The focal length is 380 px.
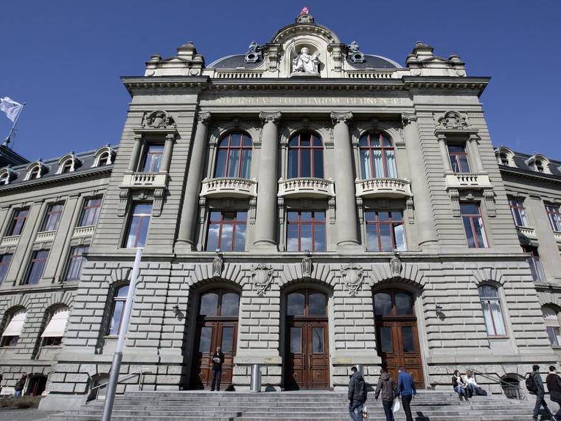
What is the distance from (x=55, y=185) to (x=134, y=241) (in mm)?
18150

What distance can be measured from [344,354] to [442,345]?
4979 millimetres

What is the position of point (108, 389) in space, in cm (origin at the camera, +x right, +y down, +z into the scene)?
(-369, 386, 856)

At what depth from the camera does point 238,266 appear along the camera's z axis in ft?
68.5

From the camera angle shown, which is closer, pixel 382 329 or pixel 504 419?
pixel 504 419

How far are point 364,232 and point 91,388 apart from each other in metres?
15.7

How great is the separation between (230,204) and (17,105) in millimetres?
36236

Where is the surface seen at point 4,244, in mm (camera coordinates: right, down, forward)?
(-23569, 2937, 34613)

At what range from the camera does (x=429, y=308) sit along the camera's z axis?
19.6 m

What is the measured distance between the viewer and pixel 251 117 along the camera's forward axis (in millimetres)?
26147

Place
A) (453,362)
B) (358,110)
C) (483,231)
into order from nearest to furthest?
1. (453,362)
2. (483,231)
3. (358,110)

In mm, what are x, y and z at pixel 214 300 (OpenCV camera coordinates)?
(-3579, 4941, 21423)

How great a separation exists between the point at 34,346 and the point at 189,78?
2185cm

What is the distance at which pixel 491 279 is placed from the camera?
19969 millimetres

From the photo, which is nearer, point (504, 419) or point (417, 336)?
point (504, 419)

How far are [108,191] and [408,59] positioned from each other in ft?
72.0

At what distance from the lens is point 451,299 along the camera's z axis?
19.5m

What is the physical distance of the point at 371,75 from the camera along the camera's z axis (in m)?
26.8

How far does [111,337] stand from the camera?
786 inches

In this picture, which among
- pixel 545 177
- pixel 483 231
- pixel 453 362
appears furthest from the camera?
pixel 545 177

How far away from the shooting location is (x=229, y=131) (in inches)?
1040

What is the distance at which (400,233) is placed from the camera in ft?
73.5

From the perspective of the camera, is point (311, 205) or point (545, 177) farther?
point (545, 177)
